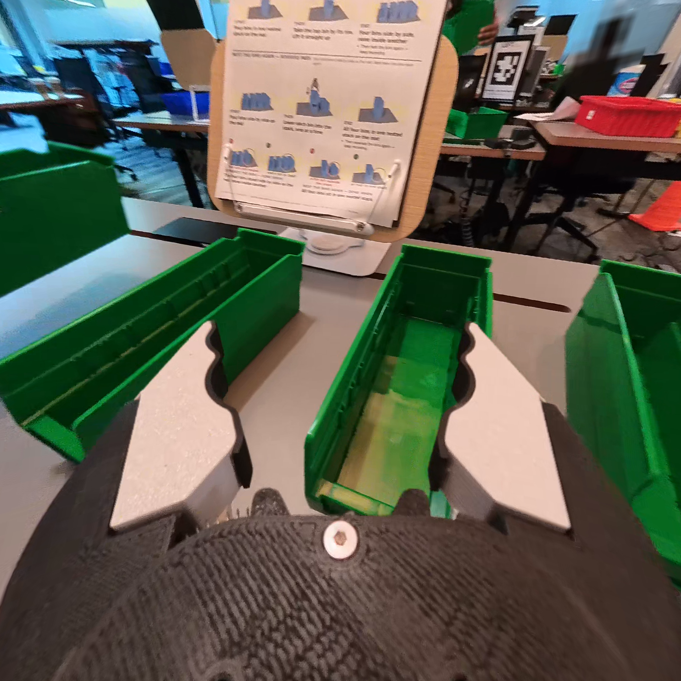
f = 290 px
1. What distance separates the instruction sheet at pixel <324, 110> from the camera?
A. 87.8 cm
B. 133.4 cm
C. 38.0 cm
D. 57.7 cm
C. 38.0 cm
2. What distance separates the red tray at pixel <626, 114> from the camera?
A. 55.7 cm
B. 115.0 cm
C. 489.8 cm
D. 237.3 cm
B. 115.0 cm
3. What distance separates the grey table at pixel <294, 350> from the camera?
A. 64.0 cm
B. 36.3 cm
B. 36.3 cm
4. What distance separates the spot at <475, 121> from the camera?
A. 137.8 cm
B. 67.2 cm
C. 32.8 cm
A. 137.8 cm
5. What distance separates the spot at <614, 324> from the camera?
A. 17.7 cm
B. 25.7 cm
B. 25.7 cm
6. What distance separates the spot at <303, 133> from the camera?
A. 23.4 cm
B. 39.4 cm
B. 39.4 cm
